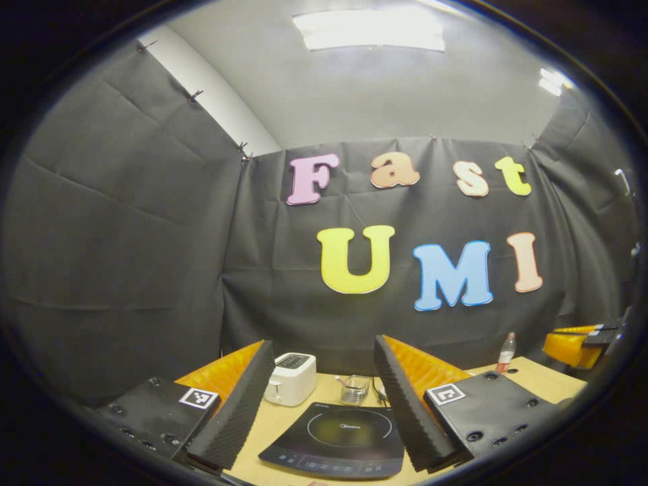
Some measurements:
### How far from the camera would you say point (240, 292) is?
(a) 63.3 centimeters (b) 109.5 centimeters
(b)

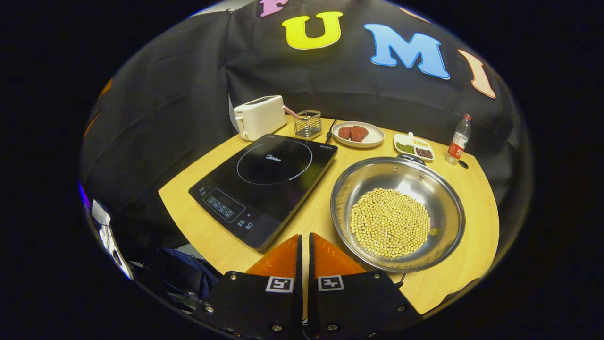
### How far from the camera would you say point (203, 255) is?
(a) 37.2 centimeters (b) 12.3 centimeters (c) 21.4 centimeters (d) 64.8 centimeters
(c)

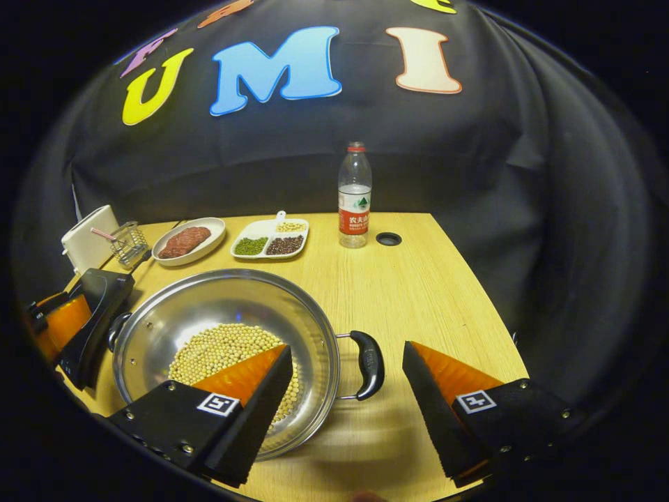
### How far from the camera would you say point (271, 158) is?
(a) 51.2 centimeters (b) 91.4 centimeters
(a)

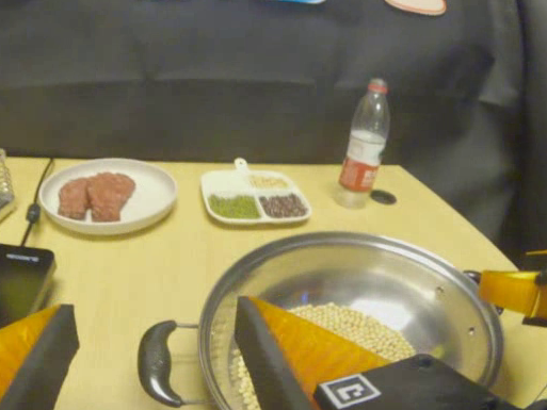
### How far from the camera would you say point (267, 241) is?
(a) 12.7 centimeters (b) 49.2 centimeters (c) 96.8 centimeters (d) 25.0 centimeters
(b)

